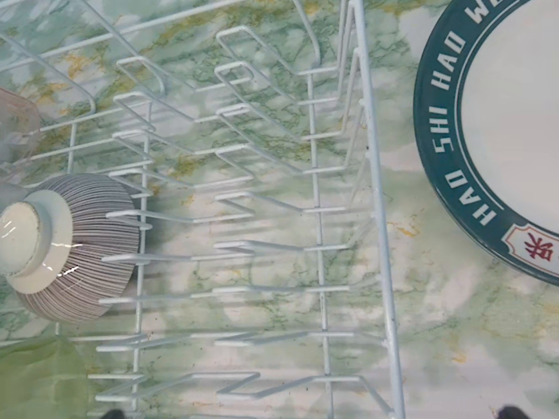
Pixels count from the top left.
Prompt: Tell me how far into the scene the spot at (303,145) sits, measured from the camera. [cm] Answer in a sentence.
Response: The spot at (303,145) lies at roughly 33.2 cm from the camera.

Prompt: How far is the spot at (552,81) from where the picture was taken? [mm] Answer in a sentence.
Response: Measured from the camera, the spot at (552,81) is 249 mm away.

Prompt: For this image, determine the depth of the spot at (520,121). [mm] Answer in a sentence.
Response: The spot at (520,121) lies at roughly 252 mm from the camera.

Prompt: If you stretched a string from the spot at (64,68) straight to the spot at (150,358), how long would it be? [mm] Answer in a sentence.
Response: In the real scene, the spot at (64,68) and the spot at (150,358) are separated by 293 mm, point to point.

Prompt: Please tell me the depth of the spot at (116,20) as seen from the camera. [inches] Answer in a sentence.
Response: The spot at (116,20) has a depth from the camera of 17.2 in.

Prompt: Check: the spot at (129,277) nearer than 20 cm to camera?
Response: no

